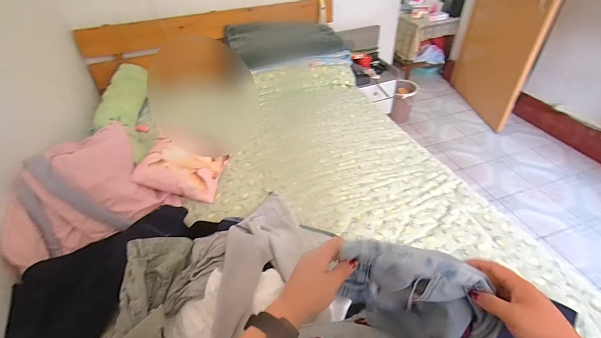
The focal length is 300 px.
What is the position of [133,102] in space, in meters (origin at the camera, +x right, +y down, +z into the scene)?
(-0.890, -0.356, 1.612)

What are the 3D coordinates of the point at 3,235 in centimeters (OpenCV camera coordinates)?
(-75.9, 16.9, 77.1)

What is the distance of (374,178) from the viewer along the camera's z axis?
1.197 m

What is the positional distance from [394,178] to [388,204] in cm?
14.3

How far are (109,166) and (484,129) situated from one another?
2.386m

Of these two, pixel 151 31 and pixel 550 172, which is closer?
pixel 151 31

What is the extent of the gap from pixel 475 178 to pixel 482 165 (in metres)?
0.099

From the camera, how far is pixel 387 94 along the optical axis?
2.081 meters

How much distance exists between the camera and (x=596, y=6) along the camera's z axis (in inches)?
63.35

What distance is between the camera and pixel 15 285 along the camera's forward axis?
80.8cm

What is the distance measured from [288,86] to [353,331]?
135.2 cm

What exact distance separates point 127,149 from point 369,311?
3.104 feet

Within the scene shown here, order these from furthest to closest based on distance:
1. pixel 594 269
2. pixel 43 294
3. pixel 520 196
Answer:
pixel 520 196, pixel 594 269, pixel 43 294

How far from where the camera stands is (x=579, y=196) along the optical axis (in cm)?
172.9

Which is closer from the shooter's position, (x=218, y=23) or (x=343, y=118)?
(x=343, y=118)

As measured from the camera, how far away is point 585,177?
1.808 m

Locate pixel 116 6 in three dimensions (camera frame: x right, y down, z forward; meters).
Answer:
(-1.102, -0.971, 1.806)

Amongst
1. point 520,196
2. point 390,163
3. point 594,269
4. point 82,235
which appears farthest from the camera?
point 520,196

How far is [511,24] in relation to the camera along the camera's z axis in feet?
6.716

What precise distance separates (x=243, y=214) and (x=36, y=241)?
1.925 ft

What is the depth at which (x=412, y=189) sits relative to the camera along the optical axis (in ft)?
3.709

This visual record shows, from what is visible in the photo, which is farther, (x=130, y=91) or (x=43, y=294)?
(x=130, y=91)

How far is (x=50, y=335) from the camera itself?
2.429 feet
